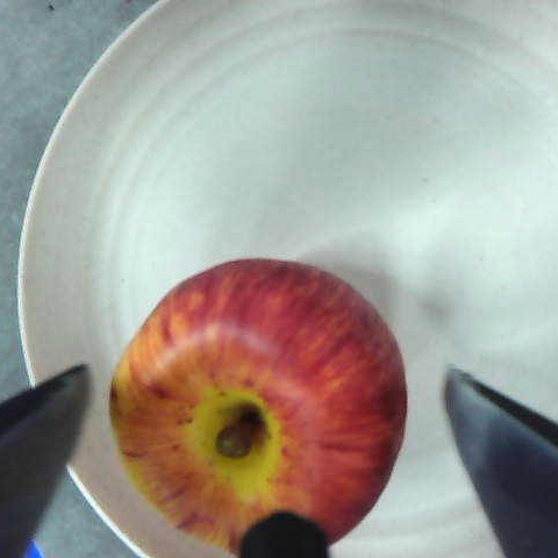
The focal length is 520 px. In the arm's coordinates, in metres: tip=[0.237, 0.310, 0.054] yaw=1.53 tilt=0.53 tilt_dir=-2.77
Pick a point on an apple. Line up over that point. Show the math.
Apple: at (259, 383)
Going straight down, the gripper lands at: (277, 378)
Error right in the image ≈ 0.003 m
Error up in the image ≈ 0.001 m
Image right, in the arm's axes = (cos(yaw), sin(yaw)) = (cos(1.53), sin(1.53)) = (0.041, 0.999)
Image up, in the arm's axes = (-sin(yaw), cos(yaw)) = (-0.999, 0.041)
Move = error right · image right + error up · image up = 0.003 · (0.041, 0.999) + 0.001 · (-0.999, 0.041) = (-0.001, 0.003) m
Target = tip + move = (0.237, 0.310) + (-0.001, 0.003) = (0.236, 0.313) m
Length of the move = √((-0.001)² + 0.003²) = 0.003 m
Lined up before moving (within 0.02 m)? 0.003 < 0.02, so yes
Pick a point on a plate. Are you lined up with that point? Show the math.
Plate: at (435, 151)
Going straight down, the gripper lands at: (277, 378)
Error right in the image ≈ 0.042 m
Error up in the image ≈ 0.069 m
Image right, in the arm's axes = (cos(yaw), sin(yaw)) = (cos(1.53), sin(1.53)) = (0.041, 0.999)
Image up, in the arm's axes = (-sin(yaw), cos(yaw)) = (-0.999, 0.041)
Move = error right · image right + error up · image up = 0.042 · (0.041, 0.999) + 0.069 · (-0.999, 0.041) = (-0.067, 0.045) m
Target = tip + move = (0.237, 0.310) + (-0.067, 0.045) = (0.170, 0.355) m
Length of the move = √((-0.067)² + 0.045²) = 0.081 m
Lined up (within 0.02 m)? 0.081 ≥ 0.02, so no
